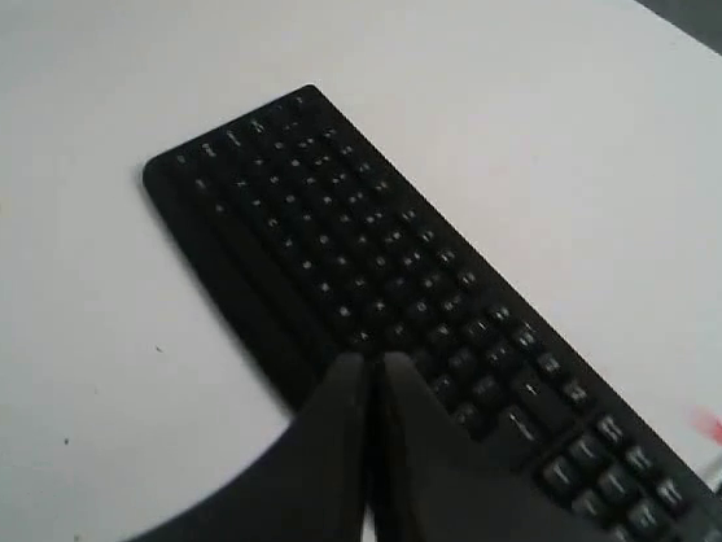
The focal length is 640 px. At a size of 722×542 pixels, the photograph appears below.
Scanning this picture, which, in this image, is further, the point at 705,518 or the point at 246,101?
the point at 246,101

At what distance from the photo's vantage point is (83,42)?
0.51 metres

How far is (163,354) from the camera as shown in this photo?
0.37 m

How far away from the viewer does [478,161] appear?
0.46 m

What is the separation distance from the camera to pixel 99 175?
0.43m

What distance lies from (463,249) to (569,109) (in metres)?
0.18

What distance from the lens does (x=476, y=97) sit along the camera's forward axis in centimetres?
49.8

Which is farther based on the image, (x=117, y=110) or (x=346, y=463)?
(x=117, y=110)

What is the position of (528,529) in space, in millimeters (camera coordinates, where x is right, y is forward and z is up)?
(16, 61, -24)

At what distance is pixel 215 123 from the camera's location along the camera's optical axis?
46.7 centimetres

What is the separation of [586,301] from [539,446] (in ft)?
0.38

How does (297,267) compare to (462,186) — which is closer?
(297,267)

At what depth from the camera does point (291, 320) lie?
1.190 ft

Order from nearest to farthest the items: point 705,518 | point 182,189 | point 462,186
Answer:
1. point 705,518
2. point 182,189
3. point 462,186

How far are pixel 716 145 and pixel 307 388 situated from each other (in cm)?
36.5

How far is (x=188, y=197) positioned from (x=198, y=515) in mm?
366

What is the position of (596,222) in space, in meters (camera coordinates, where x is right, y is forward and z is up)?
(0.162, 0.439, 0.033)

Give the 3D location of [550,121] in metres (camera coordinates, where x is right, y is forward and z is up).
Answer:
(0.145, 0.489, 0.115)

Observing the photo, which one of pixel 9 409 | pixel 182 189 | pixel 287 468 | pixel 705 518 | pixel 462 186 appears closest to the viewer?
pixel 287 468

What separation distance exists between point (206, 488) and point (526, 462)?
163mm

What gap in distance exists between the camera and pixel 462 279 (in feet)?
1.24

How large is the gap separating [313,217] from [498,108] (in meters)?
0.19

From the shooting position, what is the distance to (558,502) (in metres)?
0.32
